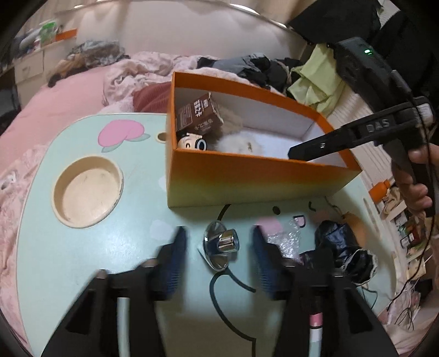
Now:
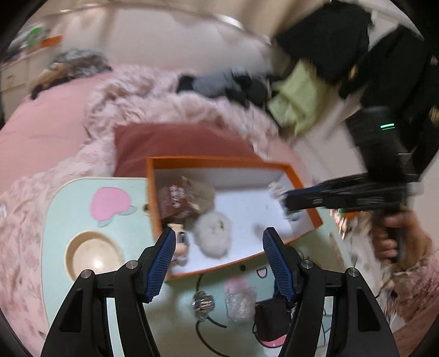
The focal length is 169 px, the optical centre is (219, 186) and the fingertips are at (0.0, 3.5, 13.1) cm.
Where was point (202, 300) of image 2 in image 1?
[220, 236]
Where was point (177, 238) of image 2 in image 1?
[195, 144]
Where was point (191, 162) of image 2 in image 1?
[219, 84]
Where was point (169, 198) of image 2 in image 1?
[190, 112]
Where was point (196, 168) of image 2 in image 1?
[223, 93]
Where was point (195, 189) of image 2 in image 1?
[221, 112]
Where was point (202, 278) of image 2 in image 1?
[225, 212]
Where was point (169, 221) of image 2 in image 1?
[188, 132]
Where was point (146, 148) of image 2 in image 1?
[166, 93]
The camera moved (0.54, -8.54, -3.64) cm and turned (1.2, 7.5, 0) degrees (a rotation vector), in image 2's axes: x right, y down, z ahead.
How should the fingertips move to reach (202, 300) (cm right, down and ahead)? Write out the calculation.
In image 1: (220, 236)
Lens distortion: too large to triangulate
Depth ≈ 14.9 cm
Right of the camera ≈ -1.8 cm
Down from the camera ≈ 12.0 cm
From the fingertips = (right, down, depth) - fingertips = (-1.8, 12.0, 14.9) - (0.0, 3.5, 13.1) = (-1.8, 8.5, 1.8) cm
Would the fingertips close on that exact spot? no
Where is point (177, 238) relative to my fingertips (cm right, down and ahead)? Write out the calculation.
In image 1: (195, 144)
Lens distortion: small
Corrected for the turn = (195, 144) rotated by (-1.2, -7.5, 0) degrees = (172, 147)
Shift in y = 147 - 238 = -91 px
Pixels from centre = 147 - 186 = -39 px
Depth = (focal length · move down - pixels from centre · move ahead) / shift = (169 · (-8.54) - (-39) · (-3.64)) / (-91) = (-1443.26 - 141.96) / (-91) = -1585.22 / (-91) = 17.4 cm
Right of the camera ≈ -4.5 cm
Down from the camera ≈ 5.6 cm
From the fingertips = (right, down, depth) - fingertips = (-4.5, 5.6, 17.4) - (0.0, 3.5, 13.1) = (-4.5, 2.1, 4.3) cm
Would the fingertips close on that exact spot? no
